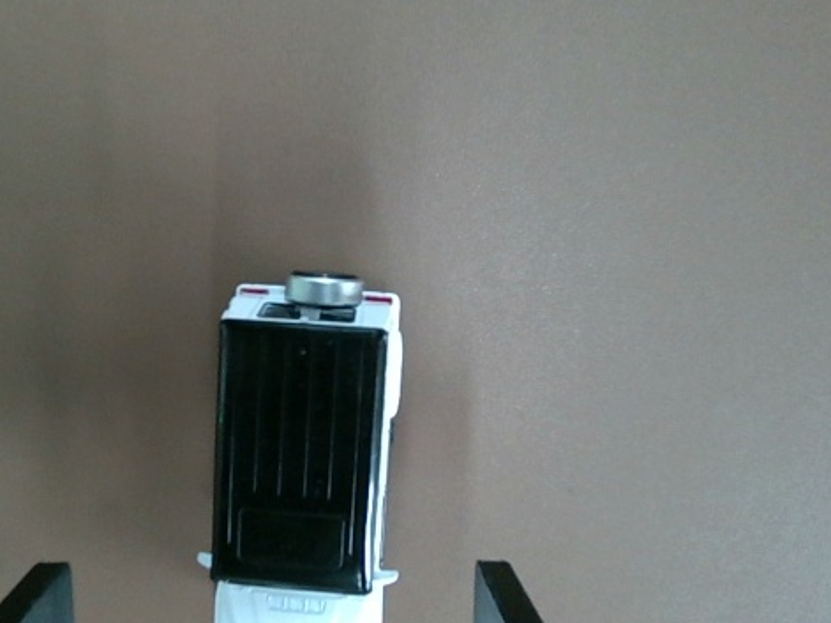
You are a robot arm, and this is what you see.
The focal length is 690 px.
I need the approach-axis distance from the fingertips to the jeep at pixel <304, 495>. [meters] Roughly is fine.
0.01
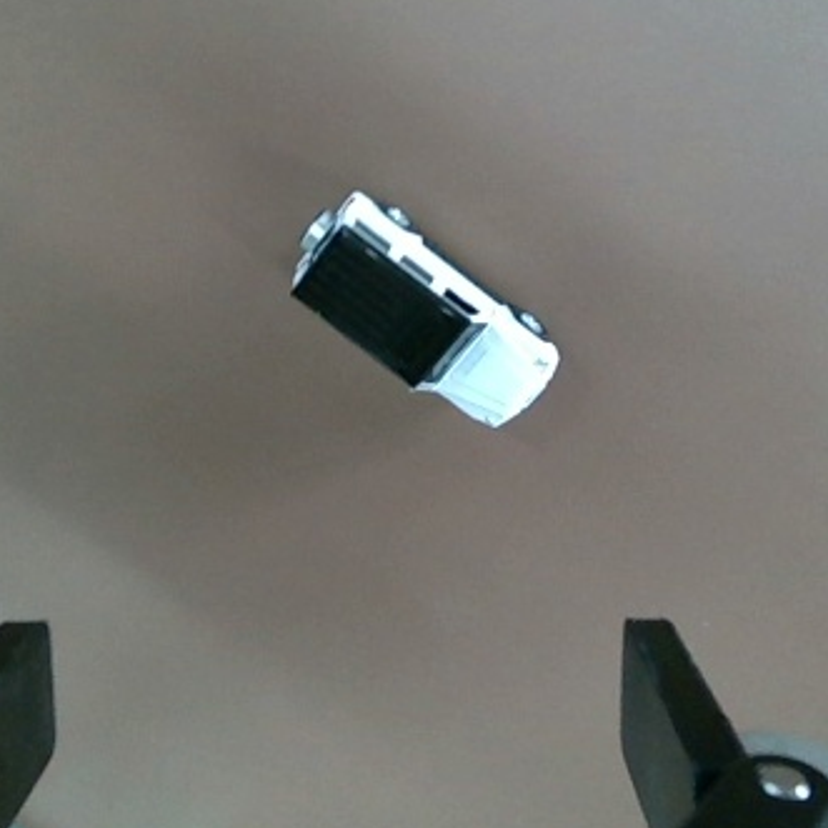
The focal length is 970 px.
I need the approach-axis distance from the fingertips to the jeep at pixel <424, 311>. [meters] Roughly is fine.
0.26
